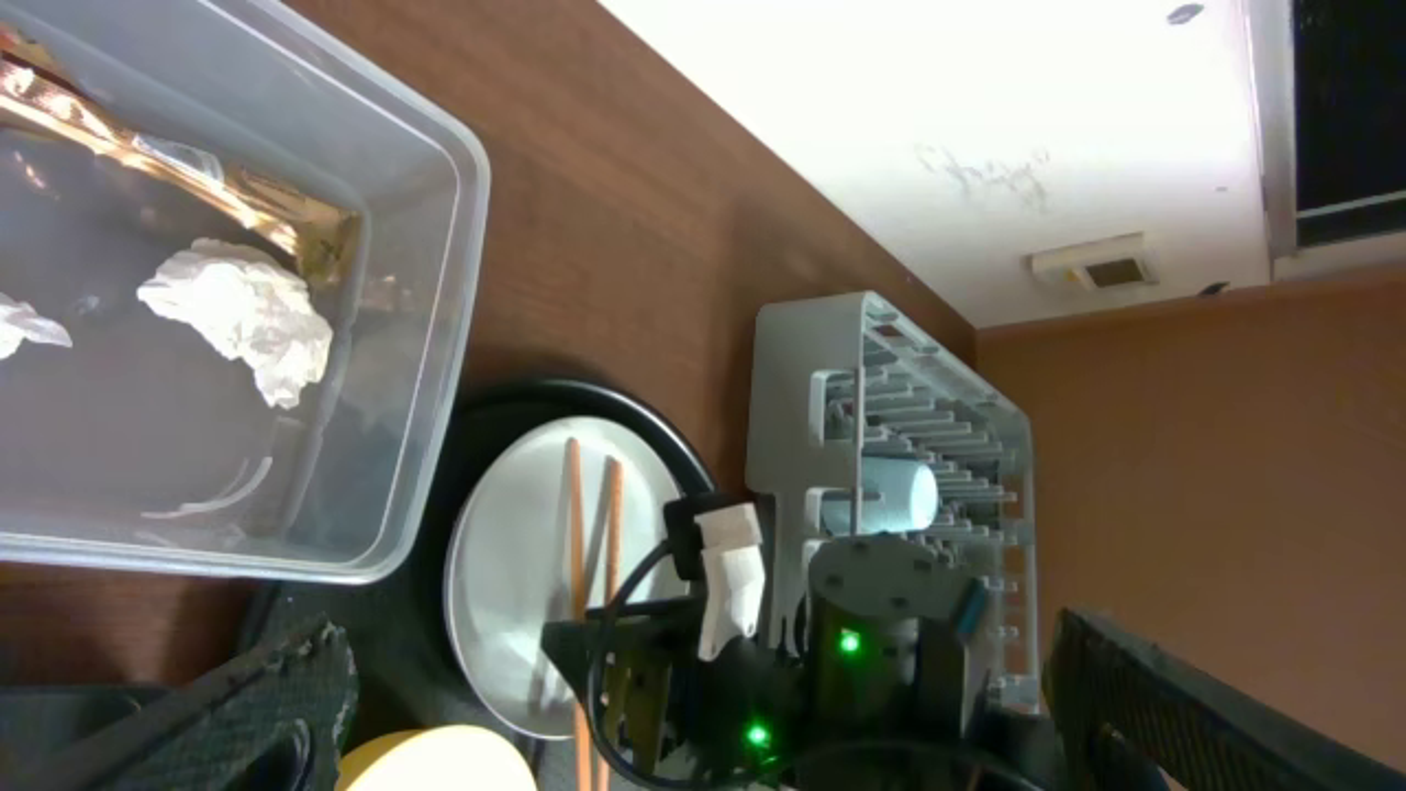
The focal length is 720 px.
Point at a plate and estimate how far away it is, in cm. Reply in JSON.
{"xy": [506, 563], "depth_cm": 41.0}
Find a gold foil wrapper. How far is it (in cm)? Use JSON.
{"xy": [304, 227], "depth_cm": 31.1}
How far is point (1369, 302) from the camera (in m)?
0.834
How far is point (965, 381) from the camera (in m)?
0.769
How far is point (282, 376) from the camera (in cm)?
30.8
